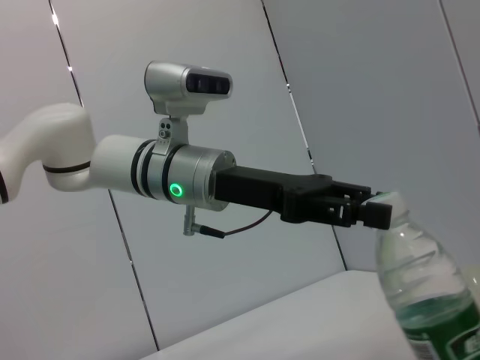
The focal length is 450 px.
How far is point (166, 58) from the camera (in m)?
0.854
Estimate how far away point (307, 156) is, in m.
0.930
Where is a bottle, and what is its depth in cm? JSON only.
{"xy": [429, 296], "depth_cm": 31.1}
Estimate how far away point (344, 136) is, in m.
0.813
